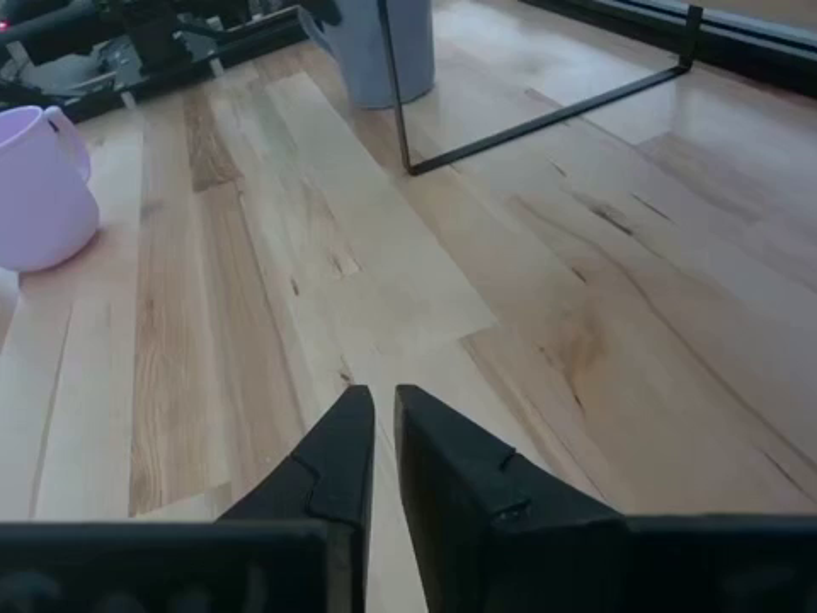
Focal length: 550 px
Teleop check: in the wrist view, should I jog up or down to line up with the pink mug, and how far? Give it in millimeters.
17 up
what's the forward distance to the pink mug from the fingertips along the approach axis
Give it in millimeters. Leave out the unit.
255
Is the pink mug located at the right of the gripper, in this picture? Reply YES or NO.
NO
